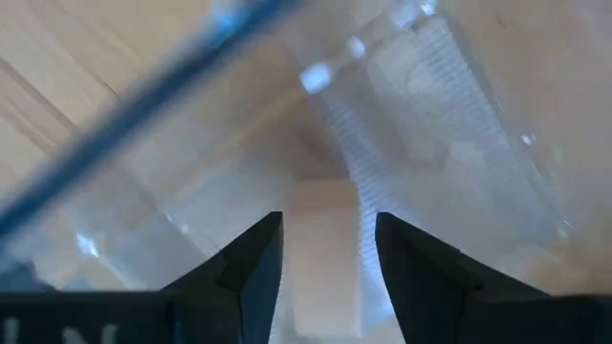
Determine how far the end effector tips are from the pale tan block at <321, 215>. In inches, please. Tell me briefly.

Around 0.3 inches, I'd say.

